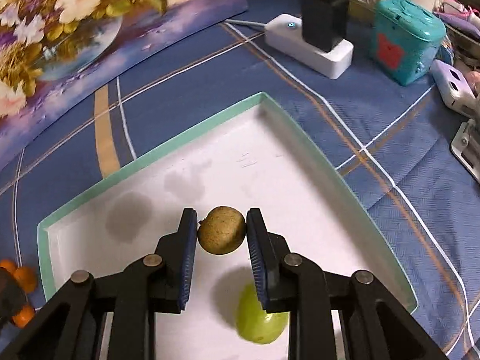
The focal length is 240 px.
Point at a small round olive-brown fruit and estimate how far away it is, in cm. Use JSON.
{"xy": [223, 228], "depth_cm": 11.3}
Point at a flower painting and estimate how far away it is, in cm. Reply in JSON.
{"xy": [41, 11], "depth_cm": 23.5}
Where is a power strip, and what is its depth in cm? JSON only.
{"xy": [283, 32], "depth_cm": 27.0}
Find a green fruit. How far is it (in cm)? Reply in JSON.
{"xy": [257, 326], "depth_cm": 12.1}
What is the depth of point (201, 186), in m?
0.222
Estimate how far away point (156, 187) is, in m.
0.232
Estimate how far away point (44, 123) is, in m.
0.343
